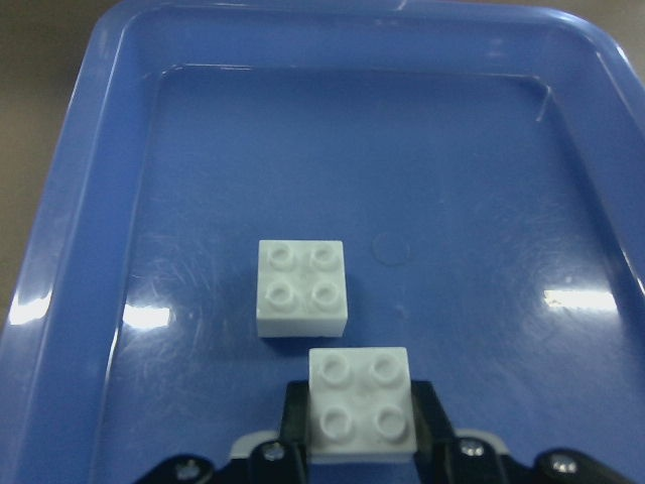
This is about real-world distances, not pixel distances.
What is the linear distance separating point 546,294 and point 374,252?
0.074 metres

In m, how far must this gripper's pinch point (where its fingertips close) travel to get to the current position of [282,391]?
0.028

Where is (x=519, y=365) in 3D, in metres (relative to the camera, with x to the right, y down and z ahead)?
(0.075, 0.047, 0.180)

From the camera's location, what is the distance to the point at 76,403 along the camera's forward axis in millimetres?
149

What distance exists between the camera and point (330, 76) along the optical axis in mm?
254

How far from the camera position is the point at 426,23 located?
9.59 inches

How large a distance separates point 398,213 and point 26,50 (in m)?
0.213

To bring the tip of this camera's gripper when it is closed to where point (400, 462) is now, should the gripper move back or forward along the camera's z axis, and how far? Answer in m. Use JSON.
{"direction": "back", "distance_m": 0.019}

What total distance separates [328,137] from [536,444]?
158 millimetres

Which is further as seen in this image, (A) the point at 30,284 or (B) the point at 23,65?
(B) the point at 23,65

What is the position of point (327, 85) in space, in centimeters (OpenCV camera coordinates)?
(0.2, -8.5, 25.1)

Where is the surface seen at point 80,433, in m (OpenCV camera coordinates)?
(-0.077, 0.060, 0.148)

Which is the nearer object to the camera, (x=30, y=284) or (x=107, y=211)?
(x=30, y=284)

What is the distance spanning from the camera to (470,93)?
0.847ft

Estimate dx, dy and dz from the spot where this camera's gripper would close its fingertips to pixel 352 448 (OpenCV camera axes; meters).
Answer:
(-0.004, 0.001, -0.026)

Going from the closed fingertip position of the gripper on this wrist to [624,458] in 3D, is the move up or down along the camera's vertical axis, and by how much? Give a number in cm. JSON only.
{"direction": "down", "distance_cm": 1.9}

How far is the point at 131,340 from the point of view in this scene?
171 millimetres

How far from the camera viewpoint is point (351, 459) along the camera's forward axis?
0.138m

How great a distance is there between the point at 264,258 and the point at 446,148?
0.383ft

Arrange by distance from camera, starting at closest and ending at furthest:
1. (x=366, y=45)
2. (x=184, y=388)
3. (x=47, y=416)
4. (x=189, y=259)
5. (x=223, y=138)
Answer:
(x=47, y=416), (x=184, y=388), (x=189, y=259), (x=223, y=138), (x=366, y=45)

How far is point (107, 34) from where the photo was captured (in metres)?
0.214

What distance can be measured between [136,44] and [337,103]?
0.335 feet

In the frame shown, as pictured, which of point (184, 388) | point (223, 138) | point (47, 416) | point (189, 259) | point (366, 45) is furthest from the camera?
point (366, 45)

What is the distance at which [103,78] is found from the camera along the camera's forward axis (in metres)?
0.200

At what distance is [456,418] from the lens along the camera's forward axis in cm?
16.7

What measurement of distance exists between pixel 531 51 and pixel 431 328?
17.4cm

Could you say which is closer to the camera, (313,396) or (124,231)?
(313,396)
